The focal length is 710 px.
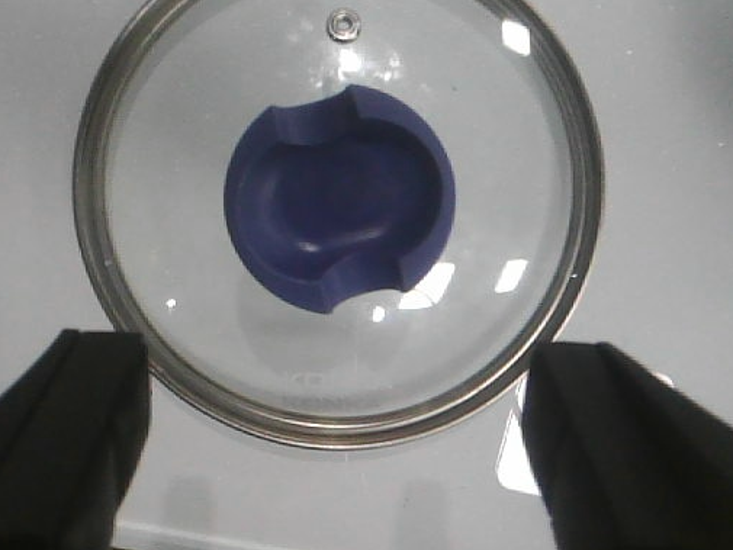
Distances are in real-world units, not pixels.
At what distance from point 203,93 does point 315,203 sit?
7.2 centimetres

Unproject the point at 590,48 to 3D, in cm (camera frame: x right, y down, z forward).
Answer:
(7.6, -7.7, 24.1)

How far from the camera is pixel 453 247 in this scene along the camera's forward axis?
24.9 centimetres

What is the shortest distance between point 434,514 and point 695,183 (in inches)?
5.77

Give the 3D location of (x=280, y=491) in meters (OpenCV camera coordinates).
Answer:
(-0.030, 0.076, 0.258)

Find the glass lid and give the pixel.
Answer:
(337, 182)

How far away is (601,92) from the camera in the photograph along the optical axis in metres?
0.244

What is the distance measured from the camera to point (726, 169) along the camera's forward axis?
0.249m

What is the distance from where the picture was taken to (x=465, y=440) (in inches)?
10.18

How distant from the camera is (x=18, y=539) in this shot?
70mm

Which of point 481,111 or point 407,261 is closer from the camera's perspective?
point 407,261

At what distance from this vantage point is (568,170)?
246 millimetres

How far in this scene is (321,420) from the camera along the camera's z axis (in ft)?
0.828

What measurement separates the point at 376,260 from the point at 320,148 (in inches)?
1.35

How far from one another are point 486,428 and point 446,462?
19 millimetres

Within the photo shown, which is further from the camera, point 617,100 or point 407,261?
point 617,100

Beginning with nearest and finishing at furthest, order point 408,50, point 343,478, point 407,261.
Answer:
1. point 407,261
2. point 408,50
3. point 343,478

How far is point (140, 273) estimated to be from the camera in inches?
9.66
